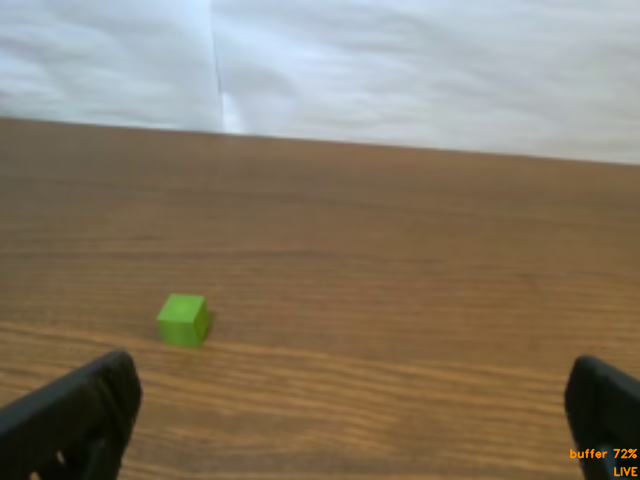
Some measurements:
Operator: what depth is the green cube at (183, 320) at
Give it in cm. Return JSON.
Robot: {"answer_cm": 31.7}
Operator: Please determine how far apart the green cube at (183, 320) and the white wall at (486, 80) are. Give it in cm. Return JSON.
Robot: {"answer_cm": 48.7}
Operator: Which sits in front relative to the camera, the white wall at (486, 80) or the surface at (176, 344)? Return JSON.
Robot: {"answer": "surface at (176, 344)"}
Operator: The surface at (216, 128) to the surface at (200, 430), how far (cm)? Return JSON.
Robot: {"answer_cm": 49.1}
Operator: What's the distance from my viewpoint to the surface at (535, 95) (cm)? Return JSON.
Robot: {"answer_cm": 57.0}
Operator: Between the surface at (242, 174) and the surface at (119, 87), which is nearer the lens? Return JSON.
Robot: {"answer": "surface at (242, 174)"}
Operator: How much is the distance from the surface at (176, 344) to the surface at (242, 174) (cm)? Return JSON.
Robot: {"answer_cm": 27.7}
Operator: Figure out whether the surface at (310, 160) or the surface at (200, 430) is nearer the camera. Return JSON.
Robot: {"answer": "surface at (200, 430)"}
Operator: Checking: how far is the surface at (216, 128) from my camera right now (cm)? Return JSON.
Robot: {"answer_cm": 66.4}
